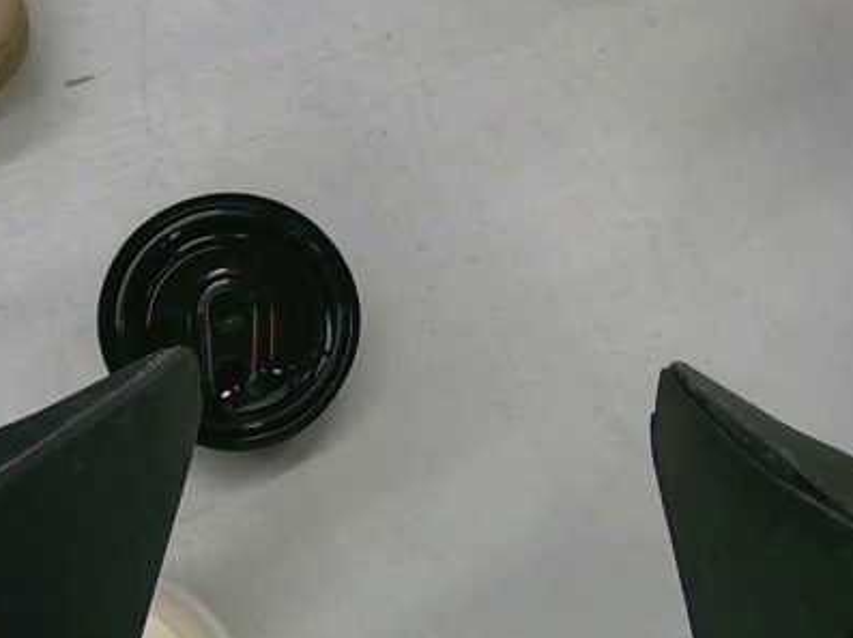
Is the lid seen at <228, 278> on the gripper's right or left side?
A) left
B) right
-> A
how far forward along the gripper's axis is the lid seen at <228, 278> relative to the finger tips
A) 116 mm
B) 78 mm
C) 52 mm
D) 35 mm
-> A
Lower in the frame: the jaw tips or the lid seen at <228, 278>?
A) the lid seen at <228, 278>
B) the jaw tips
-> B
